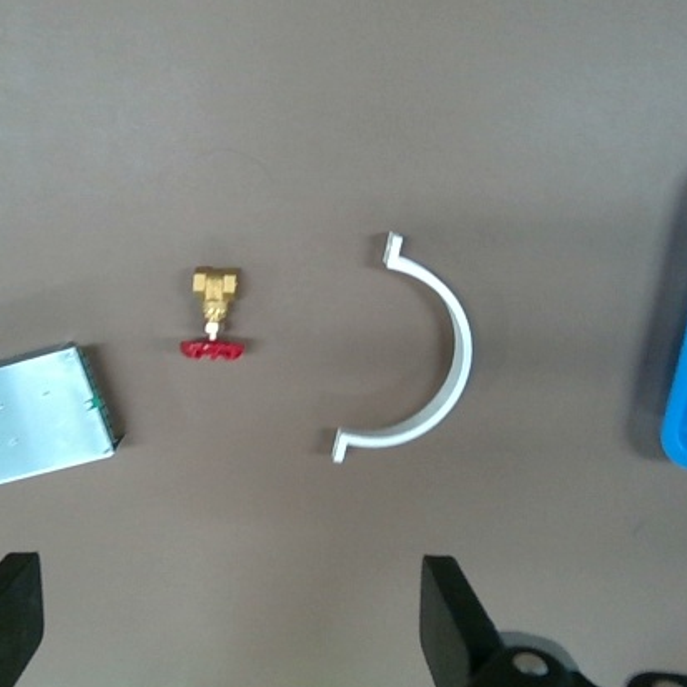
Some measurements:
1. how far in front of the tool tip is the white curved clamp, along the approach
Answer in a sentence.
The remaining forward travel before the fingers are even with the white curved clamp is 0.385 m.
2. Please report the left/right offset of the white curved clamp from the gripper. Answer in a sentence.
The side-to-side move that centers the gripper on the white curved clamp is 0.136 m to the right.
